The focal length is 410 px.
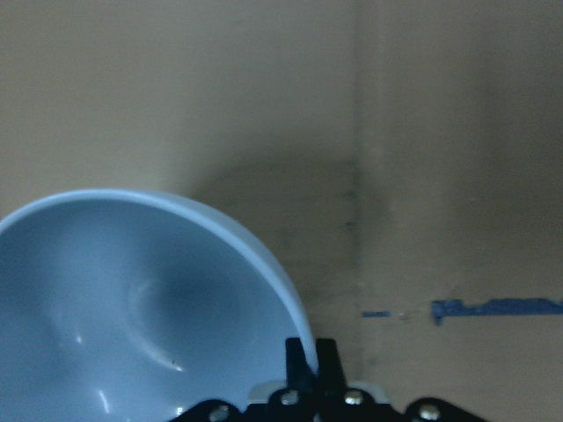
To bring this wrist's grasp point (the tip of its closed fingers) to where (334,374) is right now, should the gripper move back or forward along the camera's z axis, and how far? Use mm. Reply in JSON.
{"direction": "back", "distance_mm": 32}

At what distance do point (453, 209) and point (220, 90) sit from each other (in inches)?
6.07

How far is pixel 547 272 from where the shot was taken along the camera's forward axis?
0.235m

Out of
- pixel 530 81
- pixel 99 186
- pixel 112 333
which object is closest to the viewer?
pixel 112 333

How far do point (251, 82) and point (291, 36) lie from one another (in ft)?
0.115

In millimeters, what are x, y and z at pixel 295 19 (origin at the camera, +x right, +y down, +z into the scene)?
(6, -110, 235)

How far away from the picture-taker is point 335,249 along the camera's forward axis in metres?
0.245

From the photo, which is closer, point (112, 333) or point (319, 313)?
point (112, 333)

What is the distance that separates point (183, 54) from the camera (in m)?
0.243

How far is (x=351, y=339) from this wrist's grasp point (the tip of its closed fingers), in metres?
0.095

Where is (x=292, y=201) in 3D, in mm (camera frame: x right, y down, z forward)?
(4, -5, 245)

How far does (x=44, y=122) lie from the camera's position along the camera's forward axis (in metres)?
0.255

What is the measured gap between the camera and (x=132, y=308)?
0.205 meters

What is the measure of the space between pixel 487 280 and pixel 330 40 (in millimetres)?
167

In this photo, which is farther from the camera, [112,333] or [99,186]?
[99,186]

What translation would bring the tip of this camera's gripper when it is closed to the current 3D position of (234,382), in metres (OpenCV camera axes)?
(-0.036, 0.024, 0.034)

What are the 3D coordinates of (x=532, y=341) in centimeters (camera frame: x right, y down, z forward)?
(14.6, 7.8, 24.0)

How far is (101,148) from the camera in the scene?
9.96 inches

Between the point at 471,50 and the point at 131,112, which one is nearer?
the point at 471,50

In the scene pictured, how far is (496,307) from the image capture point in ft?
0.782

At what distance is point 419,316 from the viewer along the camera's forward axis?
243 mm

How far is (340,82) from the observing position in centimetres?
23.6

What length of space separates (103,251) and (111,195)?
4.1 cm

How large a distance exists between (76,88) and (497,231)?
0.876 ft

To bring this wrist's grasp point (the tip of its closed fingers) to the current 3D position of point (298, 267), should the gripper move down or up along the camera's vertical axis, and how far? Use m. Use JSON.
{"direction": "up", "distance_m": 0.024}

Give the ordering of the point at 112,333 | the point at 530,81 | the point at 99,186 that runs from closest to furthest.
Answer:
the point at 112,333
the point at 530,81
the point at 99,186

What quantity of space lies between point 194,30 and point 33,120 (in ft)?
0.384
